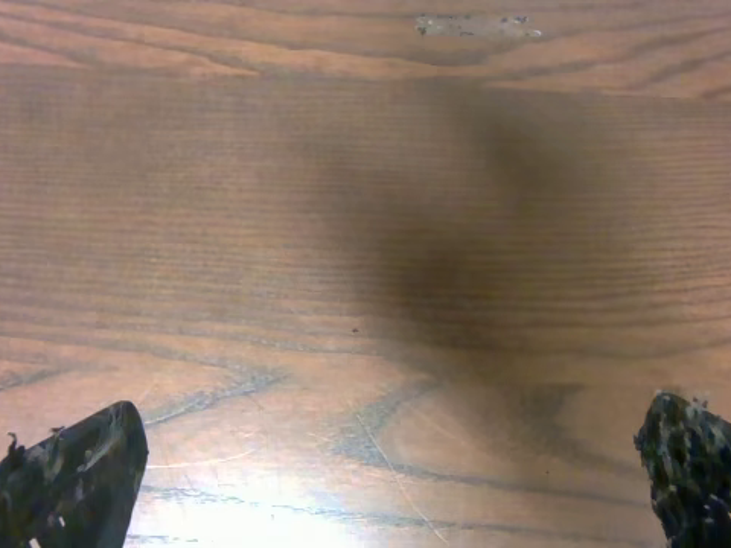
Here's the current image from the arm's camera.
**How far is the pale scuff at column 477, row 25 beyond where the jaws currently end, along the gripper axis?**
It's 11.2 inches.

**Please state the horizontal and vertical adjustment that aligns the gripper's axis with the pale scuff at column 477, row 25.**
The gripper should go 2.3 inches to the right and 3.3 inches up.

